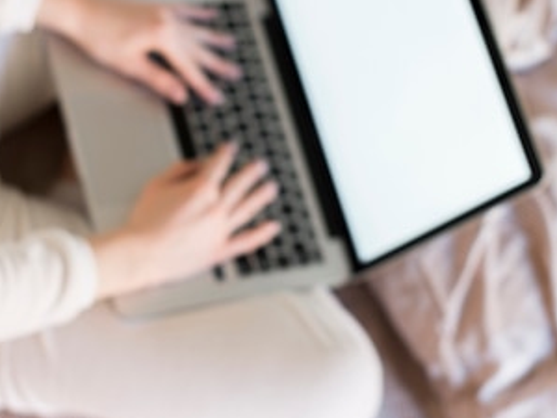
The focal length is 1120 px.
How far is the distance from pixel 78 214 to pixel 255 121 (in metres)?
0.18

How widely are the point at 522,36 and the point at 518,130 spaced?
192mm

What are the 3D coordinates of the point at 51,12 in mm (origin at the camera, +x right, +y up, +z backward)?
(-189, 164, -935)

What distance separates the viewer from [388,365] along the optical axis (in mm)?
1005

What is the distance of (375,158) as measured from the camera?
36.3 inches

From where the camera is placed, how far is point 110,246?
0.85 m

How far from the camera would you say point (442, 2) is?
0.90 meters

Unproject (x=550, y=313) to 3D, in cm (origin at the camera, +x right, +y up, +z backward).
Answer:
(23, -9, -93)

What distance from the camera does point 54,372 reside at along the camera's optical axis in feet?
2.93

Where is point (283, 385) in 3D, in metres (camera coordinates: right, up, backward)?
(0.00, -0.14, -0.89)

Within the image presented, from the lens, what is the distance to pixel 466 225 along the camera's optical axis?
3.12ft

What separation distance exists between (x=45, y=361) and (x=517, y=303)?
388mm

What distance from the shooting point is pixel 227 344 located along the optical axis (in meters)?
0.89

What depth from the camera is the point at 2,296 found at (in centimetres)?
79

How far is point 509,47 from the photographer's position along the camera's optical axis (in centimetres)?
101

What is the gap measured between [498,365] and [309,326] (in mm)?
163

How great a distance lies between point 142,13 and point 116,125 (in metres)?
0.10

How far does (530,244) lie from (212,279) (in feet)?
0.90
